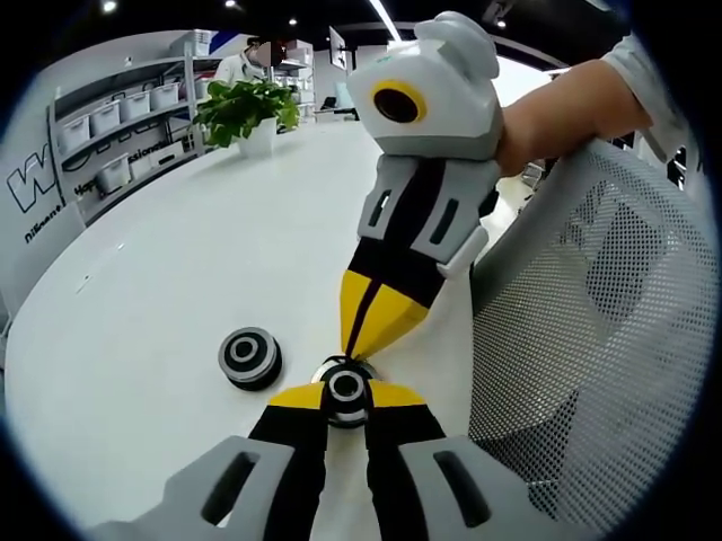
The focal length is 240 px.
> Depth estimate for the spot at column 247, row 99, please. I need it in centimetres. Digits only.
51.5
> Depth estimate for the spot at column 262, row 367, please. I need it in centimetres. Digits only.
13.2
> Depth estimate for the spot at column 345, row 139, please. I need it in centimetres. Digits only.
83.4
> Depth estimate for the spot at column 359, row 325, please. I need it in centimetres. Digits only.
13.2
> Depth estimate for the spot at column 204, row 356, please. I need it in centimetres. Digits only.
15.2
> Depth estimate for the spot at column 382, row 169, please. I need it in centimetres. Digits only.
15.1
> the camera and the spot at column 350, row 256 less than 10 cm apart?
no
